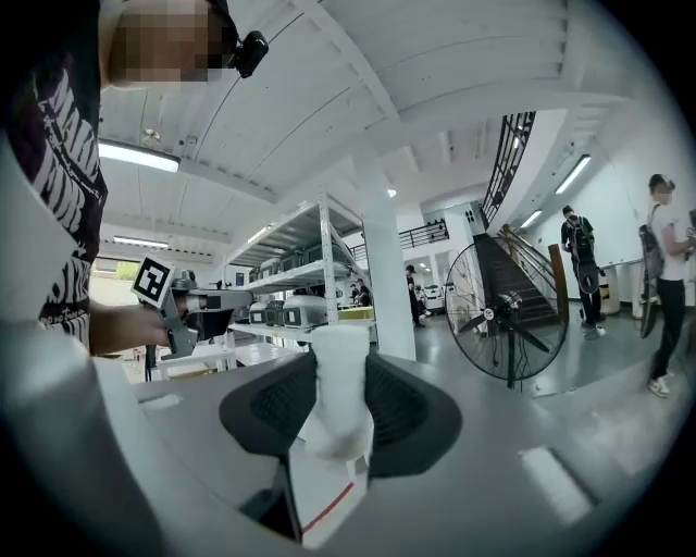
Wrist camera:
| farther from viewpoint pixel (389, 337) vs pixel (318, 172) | pixel (318, 172) |
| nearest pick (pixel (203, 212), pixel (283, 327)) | pixel (283, 327) |
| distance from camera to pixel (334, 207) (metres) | 1.11 |
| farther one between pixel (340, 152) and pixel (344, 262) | pixel (340, 152) |
